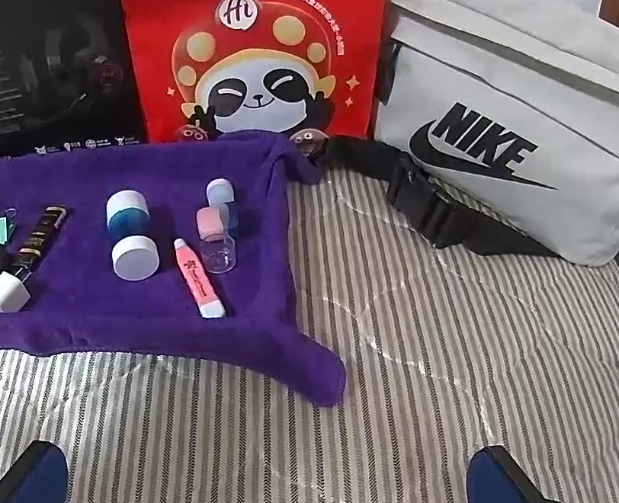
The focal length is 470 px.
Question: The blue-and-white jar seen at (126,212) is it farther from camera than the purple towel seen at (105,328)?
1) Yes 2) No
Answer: 1)

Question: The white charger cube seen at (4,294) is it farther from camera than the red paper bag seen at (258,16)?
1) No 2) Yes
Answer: 1)

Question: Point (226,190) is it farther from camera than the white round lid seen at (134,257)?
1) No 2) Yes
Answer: 2)

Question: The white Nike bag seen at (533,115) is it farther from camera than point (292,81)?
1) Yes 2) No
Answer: 2)

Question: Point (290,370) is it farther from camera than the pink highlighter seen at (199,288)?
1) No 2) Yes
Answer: 1)

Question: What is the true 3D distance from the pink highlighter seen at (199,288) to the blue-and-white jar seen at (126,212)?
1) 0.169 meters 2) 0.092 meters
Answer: 2)

